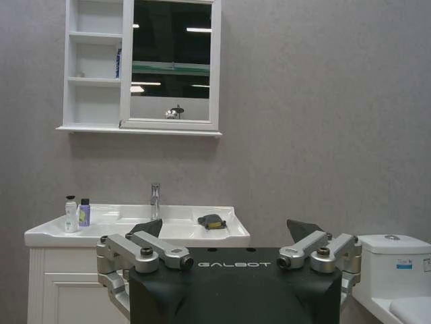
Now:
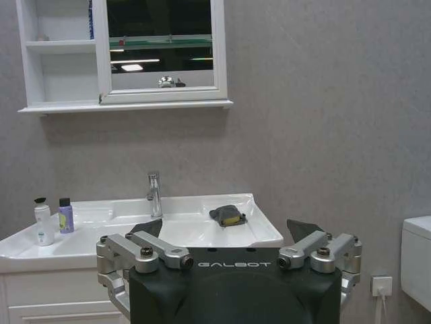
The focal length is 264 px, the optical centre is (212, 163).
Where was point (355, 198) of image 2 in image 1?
[316, 216]
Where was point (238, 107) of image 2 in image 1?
[226, 136]
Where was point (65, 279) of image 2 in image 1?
[88, 254]
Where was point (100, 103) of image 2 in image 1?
[119, 127]
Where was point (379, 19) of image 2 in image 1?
[338, 79]
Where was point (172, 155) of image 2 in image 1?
[172, 171]
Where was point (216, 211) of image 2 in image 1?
[203, 218]
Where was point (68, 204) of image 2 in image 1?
[87, 204]
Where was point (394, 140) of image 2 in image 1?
[348, 172]
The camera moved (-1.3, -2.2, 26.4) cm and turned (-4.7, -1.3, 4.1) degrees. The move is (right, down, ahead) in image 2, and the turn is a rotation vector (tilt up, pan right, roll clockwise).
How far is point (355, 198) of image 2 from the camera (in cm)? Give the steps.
In image 1: (316, 216)
Lens distortion: small
Without the rotation = (316, 216) rotated by (4.7, 1.3, -4.1) degrees = (324, 186)
Parallax in x = 324 - 355 = -31 px
Pixels from centre = 324 - 212 = 112 px
Depth = (focal length × move right - pixels from centre × move ahead) / parallax = (264 × (-1.3) - 112 × 26.4) / (-31) = (-343.2 - 2956.8) / (-31) = -3300 / (-31) = 106.5 cm
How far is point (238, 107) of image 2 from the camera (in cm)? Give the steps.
In image 1: (226, 136)
Lens distortion: small
Without the rotation = (226, 136) rotated by (4.7, 1.3, -4.1) degrees = (229, 113)
Parallax in x = 229 - 238 = -9 px, too small to triangulate
Depth by eye ≈ 102.7 cm
